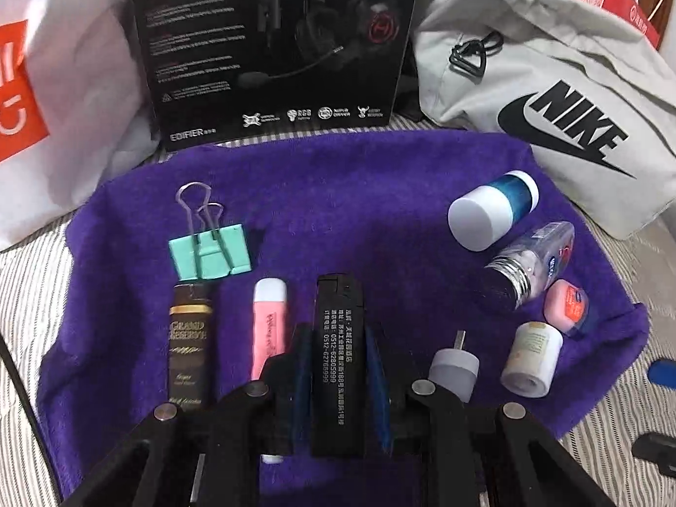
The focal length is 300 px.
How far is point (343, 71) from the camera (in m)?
0.21
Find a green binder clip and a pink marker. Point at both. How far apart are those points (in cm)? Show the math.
Green binder clip: at (213, 253), depth ≈ 15.1 cm
Pink marker: at (270, 295), depth ≈ 14.3 cm
Gap across the image ≈ 3.9 cm
Depth gap = 15.1 - 14.3 = 0.8 cm
Distance = √(gap across the image² + depth gap²) = √(3.9² + 0.8²) = 4.0 cm
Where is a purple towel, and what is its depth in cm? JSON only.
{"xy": [357, 204], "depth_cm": 19.5}
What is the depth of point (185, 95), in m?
0.19
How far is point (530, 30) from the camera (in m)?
0.17
